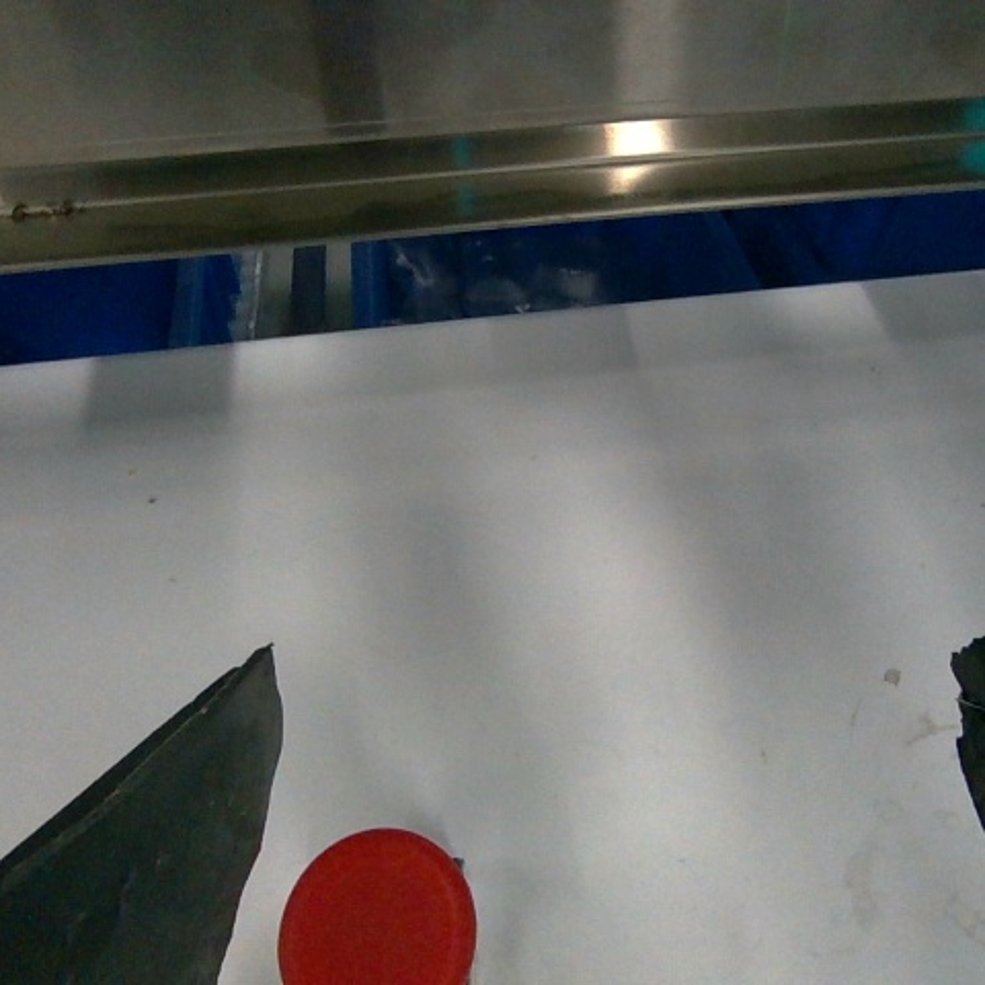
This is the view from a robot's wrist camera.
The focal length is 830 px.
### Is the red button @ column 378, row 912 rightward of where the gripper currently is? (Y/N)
N

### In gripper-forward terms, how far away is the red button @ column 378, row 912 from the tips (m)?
approximately 0.019 m

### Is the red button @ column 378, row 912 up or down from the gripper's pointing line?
down

